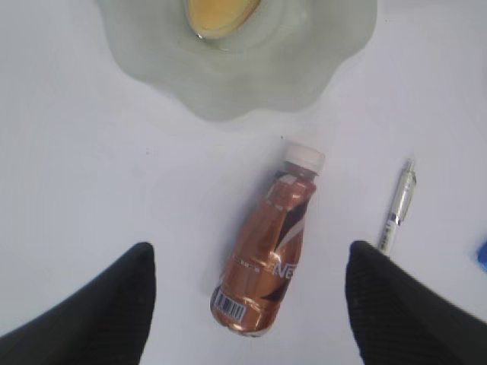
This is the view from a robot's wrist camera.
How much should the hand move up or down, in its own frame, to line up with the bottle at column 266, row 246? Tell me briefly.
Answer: You'd move 3.6 inches down.
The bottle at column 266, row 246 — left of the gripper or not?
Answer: no
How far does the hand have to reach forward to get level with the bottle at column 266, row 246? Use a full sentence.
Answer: Projected onto the approach axis, the distance from the fingertips to the bottle at column 266, row 246 comes to 6.2 inches.
